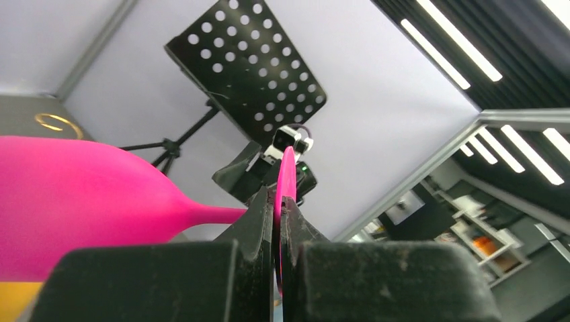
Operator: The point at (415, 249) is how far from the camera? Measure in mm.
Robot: ~34 millimetres
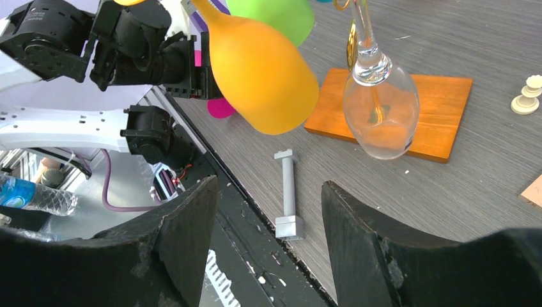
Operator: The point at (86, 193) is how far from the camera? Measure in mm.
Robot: ~727 millimetres
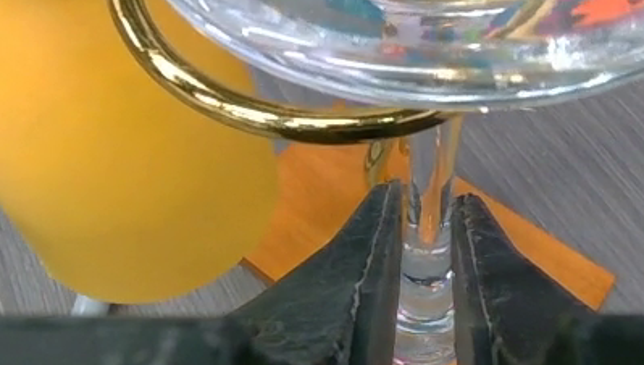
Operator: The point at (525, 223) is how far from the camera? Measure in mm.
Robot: ~412 millimetres
